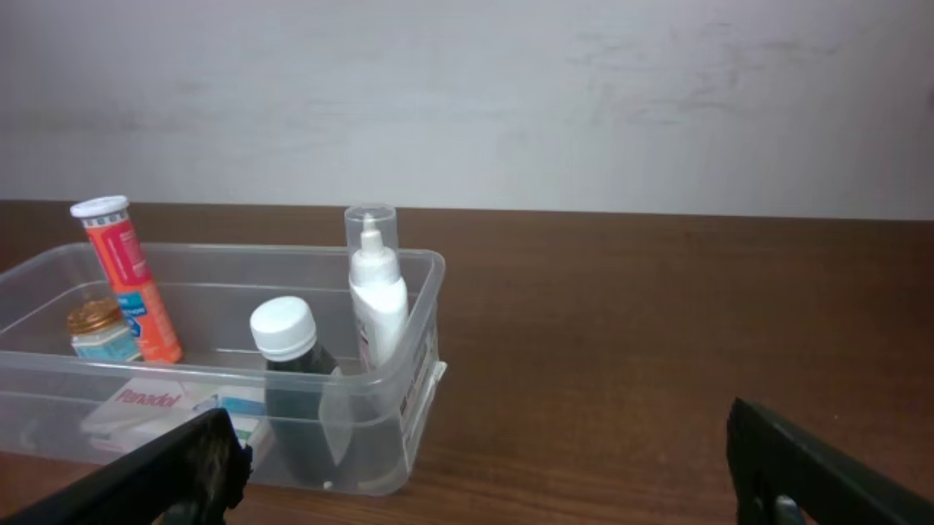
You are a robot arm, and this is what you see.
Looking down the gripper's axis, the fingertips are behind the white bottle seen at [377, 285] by 6.9 inches.
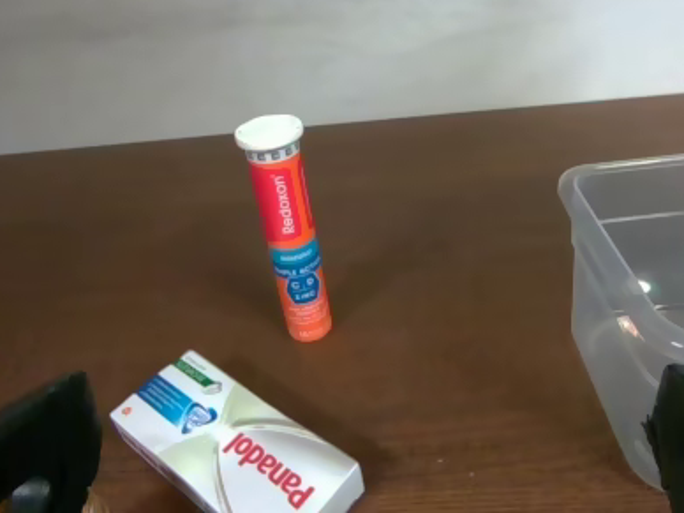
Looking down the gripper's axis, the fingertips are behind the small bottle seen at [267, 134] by 7.6 inches.
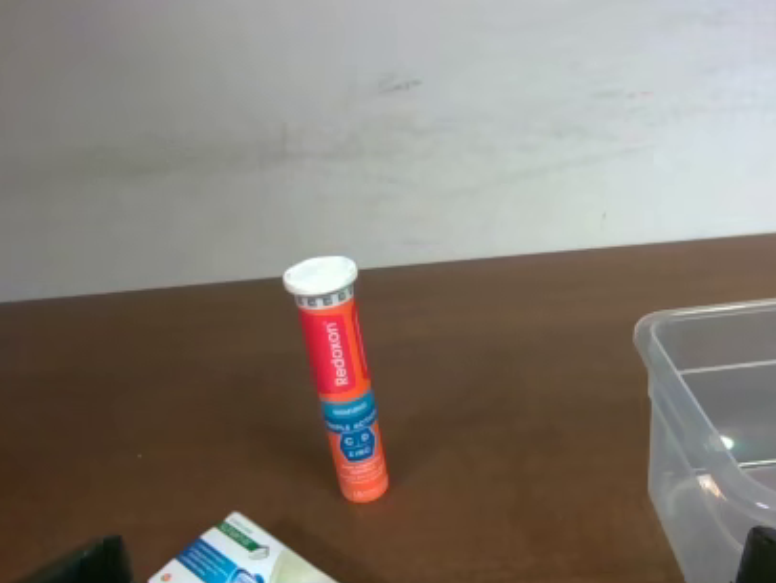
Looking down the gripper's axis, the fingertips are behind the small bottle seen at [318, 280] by 7.5 inches.
